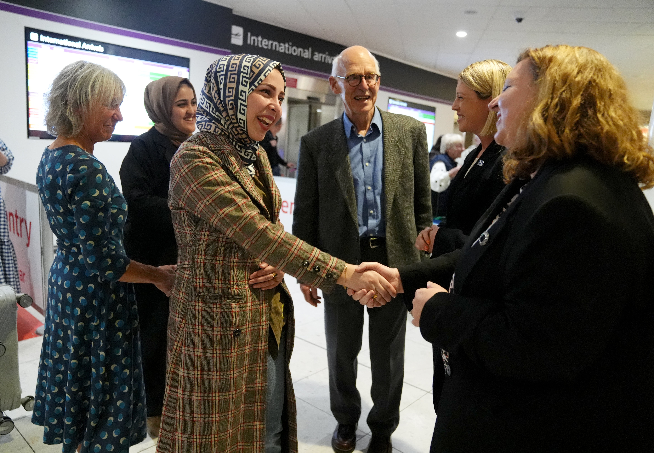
<question>The background person at (154, 219) length? Roughly is fine. Tell me briefly.</question>
<answer>around 1.5 m</answer>
<question>Tell me the distance between the blonde woman at (476, 165) and the background person at (154, 219). Roughly is fine. Tell me briefly.</question>
<answer>Around 1.3 m.</answer>
<question>How far away from the viewer does the background person at (154, 219) sit? Roughly is fine. Tell me briefly.</question>
<answer>Roughly 2.7 m.</answer>
<question>What depth would a depth sensor at the camera report for the blonde woman at (476, 165)? Roughly is fine. Tell me briefly.</question>
<answer>It's roughly 2.3 m from the lens.</answer>
